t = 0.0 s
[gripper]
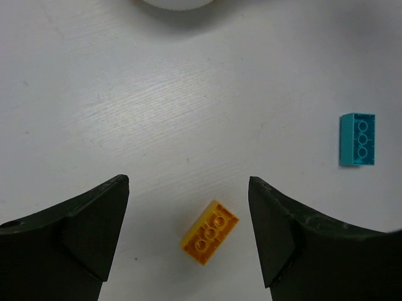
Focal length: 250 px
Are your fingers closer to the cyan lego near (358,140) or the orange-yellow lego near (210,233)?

The orange-yellow lego.

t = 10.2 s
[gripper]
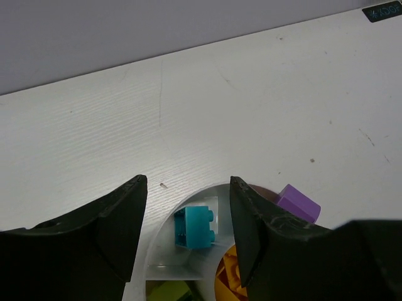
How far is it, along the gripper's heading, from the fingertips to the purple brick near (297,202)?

About 0.5 inches.

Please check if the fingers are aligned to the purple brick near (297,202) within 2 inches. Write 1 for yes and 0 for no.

0

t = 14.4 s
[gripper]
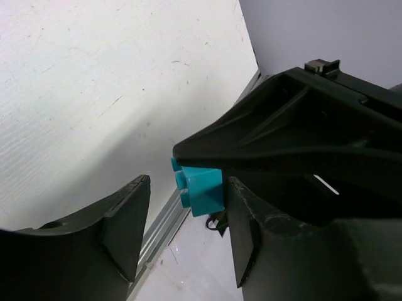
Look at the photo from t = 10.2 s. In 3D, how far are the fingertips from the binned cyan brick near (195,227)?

About 2.2 inches.

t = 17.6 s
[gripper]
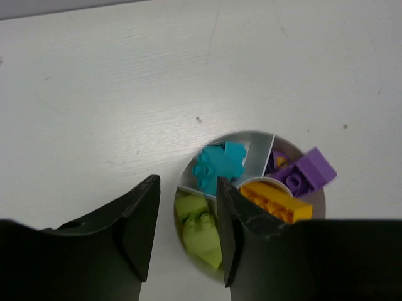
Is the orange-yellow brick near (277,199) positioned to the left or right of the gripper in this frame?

Right.

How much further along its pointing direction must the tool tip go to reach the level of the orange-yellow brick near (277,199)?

About 0.4 inches.

